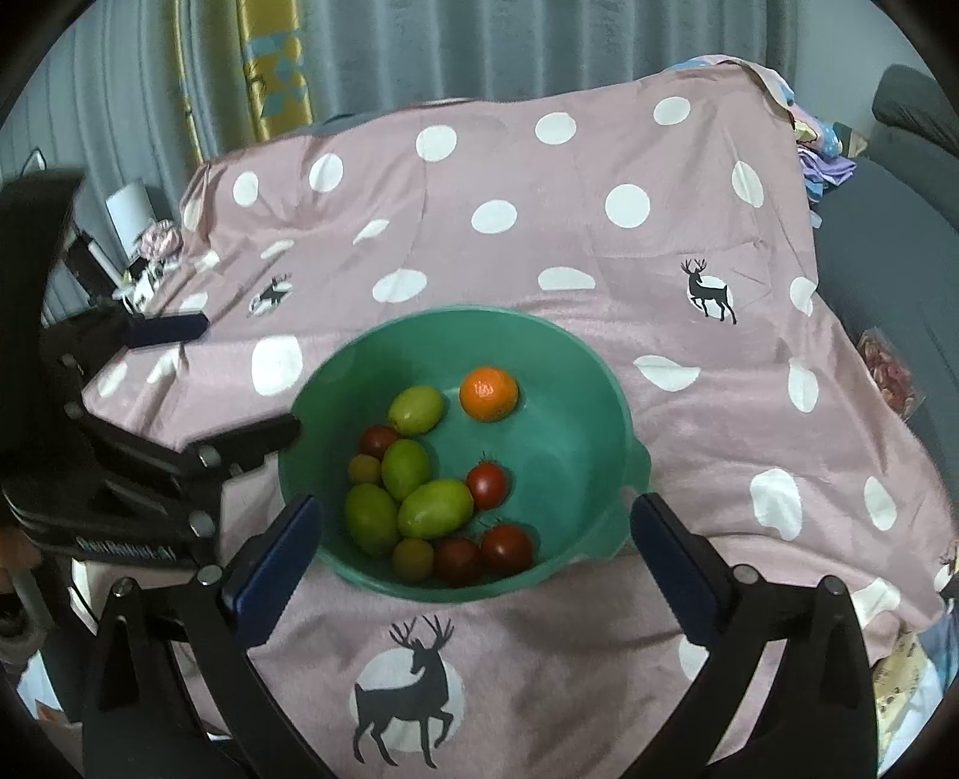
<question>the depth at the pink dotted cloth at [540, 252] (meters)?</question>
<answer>Roughly 0.466 meters.</answer>
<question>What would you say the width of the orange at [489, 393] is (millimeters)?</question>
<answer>Around 46 millimeters, I'd say.</answer>
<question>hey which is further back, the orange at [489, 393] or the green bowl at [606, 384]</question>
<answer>That's the orange.</answer>
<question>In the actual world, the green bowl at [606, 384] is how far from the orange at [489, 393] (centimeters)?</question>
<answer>approx 9.0 centimeters</answer>
